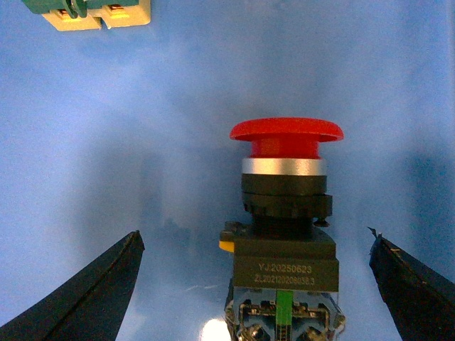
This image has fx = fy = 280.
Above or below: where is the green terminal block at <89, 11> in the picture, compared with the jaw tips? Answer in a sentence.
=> The green terminal block at <89, 11> appears above the jaw tips in the picture.
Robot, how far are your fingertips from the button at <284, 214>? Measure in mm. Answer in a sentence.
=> The distance separating the button at <284, 214> from the fingertips is 20 millimetres.
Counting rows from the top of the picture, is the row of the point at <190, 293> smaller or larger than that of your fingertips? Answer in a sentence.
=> The row number is larger for the point at <190, 293>.
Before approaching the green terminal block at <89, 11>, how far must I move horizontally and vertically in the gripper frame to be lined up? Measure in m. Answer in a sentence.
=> The sideways and vertical offset from the gripper's axis to the green terminal block at <89, 11> is 0.065 metres left and 0.070 metres up.
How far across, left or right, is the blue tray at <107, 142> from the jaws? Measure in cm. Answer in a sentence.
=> The lateral shift required before the jaws line up with the blue tray at <107, 142> is 6.3 centimetres left.
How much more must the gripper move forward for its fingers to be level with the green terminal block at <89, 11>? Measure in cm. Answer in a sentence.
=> The forward offset of the green terminal block at <89, 11> from the gripper's fingertips along the approach axis is 5.5 centimetres.
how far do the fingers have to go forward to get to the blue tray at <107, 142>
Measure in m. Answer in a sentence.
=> Counting only the direction the gripper points, the blue tray at <107, 142> is ahead of the jaw tips by 0.041 metres.
